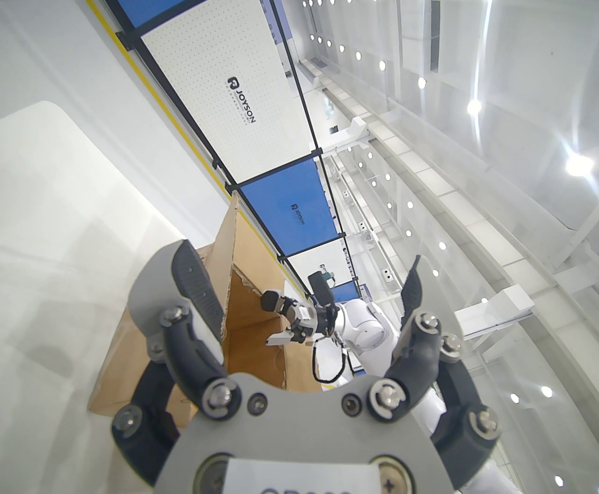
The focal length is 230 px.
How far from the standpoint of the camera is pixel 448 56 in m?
4.075

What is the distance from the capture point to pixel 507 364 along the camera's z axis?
15.876 ft

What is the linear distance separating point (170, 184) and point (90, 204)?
1.483m

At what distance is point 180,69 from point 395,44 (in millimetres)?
5673

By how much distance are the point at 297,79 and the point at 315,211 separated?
1535 millimetres

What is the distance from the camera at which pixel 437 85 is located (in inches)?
183.51

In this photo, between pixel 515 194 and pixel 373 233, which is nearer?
pixel 515 194

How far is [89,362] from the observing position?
0.286 m

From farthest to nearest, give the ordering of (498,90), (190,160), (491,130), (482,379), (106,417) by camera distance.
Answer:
(482,379) > (491,130) > (498,90) > (190,160) > (106,417)

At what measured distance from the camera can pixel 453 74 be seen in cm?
414.3

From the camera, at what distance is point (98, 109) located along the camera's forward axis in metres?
1.199

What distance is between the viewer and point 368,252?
7.006 m

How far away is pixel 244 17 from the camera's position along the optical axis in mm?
1598

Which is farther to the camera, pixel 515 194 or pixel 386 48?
pixel 386 48

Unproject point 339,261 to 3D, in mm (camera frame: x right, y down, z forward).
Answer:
(637, 246, 3971)

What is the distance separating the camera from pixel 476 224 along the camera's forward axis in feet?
15.532

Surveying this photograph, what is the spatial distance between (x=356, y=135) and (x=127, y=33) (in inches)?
246.51

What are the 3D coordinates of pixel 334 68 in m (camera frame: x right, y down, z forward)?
(1.135, -6.741, 8.137)

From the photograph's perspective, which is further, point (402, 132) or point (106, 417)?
point (402, 132)

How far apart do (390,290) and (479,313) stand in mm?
2377

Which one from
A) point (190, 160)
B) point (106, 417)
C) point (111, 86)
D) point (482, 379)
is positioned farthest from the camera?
point (482, 379)

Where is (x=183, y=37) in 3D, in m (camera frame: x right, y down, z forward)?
(-0.945, -1.630, 1.617)

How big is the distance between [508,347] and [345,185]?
20.166ft
